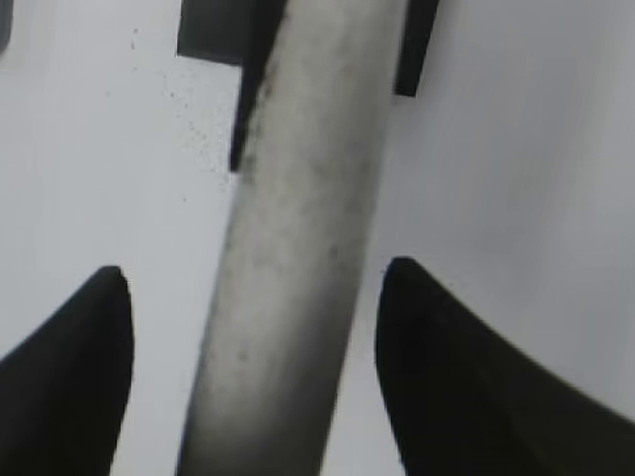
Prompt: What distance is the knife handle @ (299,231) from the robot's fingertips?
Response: Approx. 54 mm.

